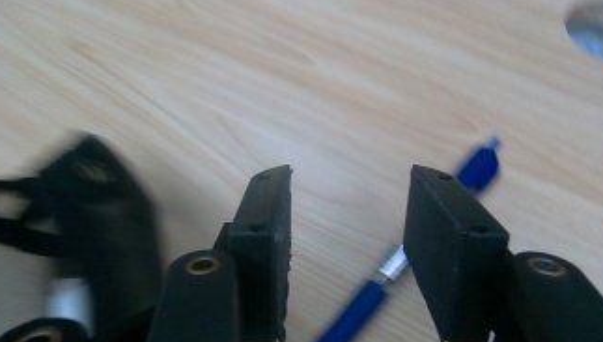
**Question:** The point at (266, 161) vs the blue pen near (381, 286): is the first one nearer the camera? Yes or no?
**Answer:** No.

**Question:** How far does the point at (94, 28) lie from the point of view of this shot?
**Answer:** About 10.4 in.

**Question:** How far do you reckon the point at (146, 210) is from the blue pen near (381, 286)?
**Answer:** About 3.8 in.

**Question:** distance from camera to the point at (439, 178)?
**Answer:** About 3.9 in.

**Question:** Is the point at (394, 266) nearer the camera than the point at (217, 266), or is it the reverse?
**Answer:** The point at (217, 266).

